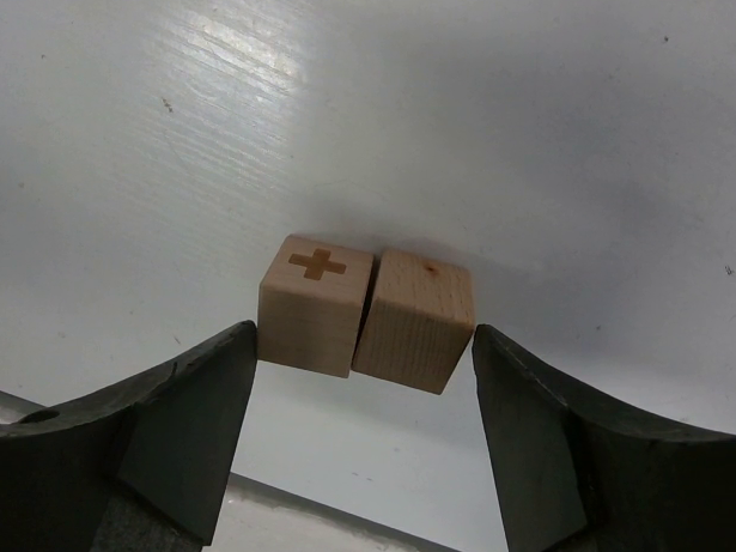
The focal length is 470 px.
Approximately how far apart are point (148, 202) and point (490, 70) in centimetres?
11.3

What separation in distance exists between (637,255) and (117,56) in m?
0.16

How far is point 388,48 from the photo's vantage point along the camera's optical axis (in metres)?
0.12

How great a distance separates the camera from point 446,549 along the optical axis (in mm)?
251

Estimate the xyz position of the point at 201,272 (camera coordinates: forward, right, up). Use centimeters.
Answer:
(16.9, -5.9, 0.1)

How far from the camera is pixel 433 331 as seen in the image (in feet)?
0.43

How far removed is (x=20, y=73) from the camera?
5.42 inches

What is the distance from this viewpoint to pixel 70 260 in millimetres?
174

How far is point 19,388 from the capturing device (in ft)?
0.72

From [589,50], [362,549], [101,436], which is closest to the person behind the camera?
[101,436]

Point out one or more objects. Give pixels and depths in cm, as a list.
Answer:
- table (564, 123): 12.5 cm
- cross (314, 304): 13.2 cm
- plain cube (415, 316): 13.0 cm

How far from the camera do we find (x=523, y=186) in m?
0.14

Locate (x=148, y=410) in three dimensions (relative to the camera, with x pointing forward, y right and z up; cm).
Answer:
(8.5, -3.9, -2.4)

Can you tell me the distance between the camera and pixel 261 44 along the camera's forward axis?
0.409ft

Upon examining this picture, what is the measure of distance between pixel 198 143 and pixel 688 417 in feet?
0.66

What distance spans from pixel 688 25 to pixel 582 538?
11.6 cm

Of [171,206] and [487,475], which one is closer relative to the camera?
[171,206]

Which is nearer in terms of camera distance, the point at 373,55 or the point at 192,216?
the point at 373,55
